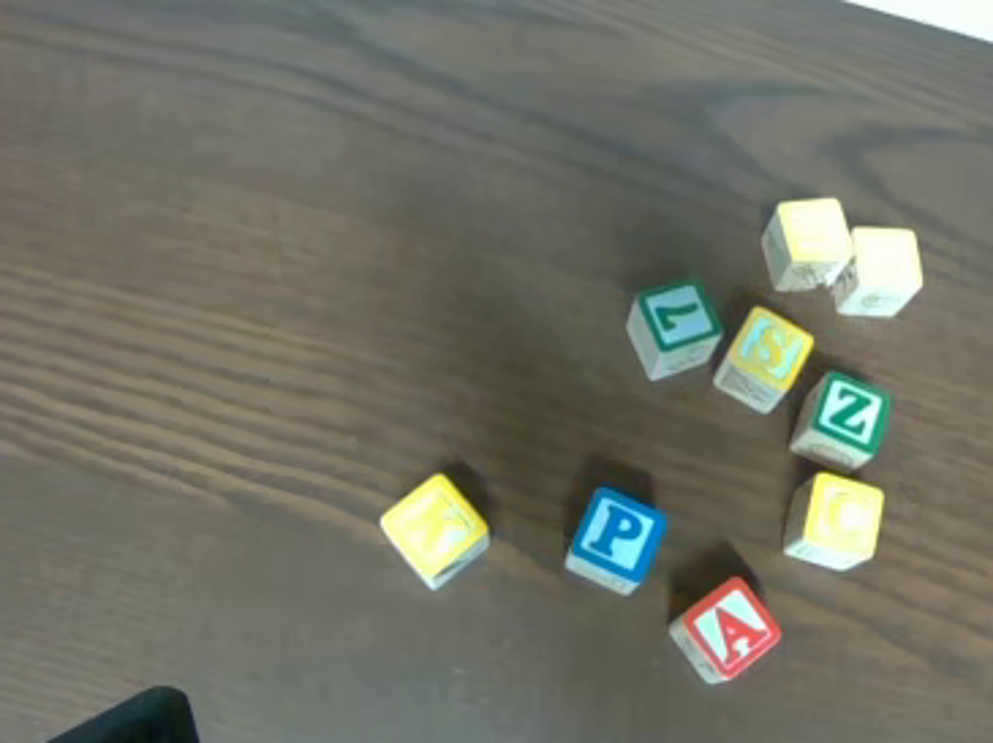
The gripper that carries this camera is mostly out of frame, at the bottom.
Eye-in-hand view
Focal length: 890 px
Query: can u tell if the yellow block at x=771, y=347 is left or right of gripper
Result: Right
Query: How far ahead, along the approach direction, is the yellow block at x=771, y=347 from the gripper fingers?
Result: 11 in
